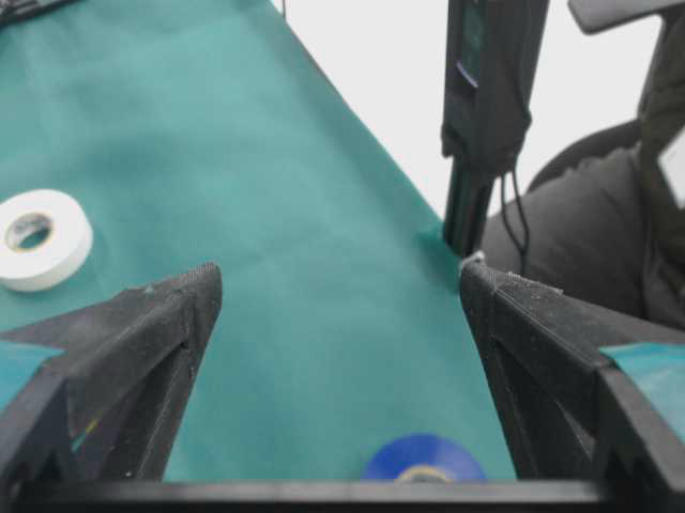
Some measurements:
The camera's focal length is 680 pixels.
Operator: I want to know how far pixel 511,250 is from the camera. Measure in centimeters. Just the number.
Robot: 75.7
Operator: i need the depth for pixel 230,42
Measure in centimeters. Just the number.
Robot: 62.4
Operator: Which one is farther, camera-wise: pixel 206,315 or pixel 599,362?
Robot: pixel 206,315
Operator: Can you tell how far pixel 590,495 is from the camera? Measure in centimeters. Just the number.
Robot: 8.5
